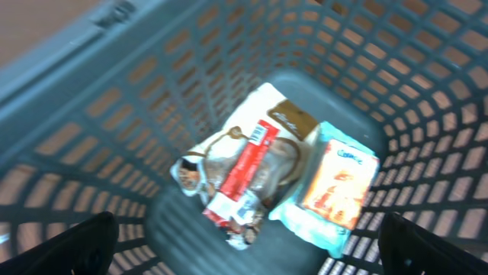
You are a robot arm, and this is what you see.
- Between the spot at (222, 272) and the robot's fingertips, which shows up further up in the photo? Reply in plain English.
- In the photo, the robot's fingertips appear further up.
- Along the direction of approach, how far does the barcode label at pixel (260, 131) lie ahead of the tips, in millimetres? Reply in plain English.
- Measured along the approach axis, the fingertips are short of the barcode label at pixel (260, 131) by 262 mm.
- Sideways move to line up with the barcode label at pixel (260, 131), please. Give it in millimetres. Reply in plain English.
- The horizontal offset in the image from the tool tip to the barcode label at pixel (260, 131) is 23 mm to the right.
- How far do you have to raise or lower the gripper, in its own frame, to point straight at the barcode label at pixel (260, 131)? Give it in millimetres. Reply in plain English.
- In the gripper's frame, the vertical correction needed to align with the barcode label at pixel (260, 131) is 79 mm down.
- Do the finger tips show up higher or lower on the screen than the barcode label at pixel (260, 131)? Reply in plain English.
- The finger tips are lower in the shot.
